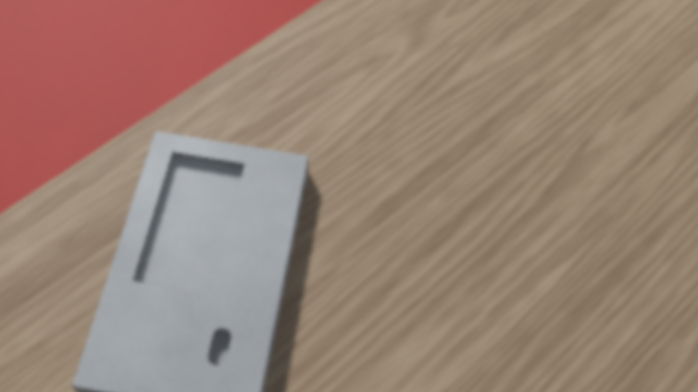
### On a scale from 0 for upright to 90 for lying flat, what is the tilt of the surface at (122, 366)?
90°

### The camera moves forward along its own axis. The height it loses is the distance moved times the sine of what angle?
62°

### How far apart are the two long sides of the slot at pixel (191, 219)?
0.03 metres

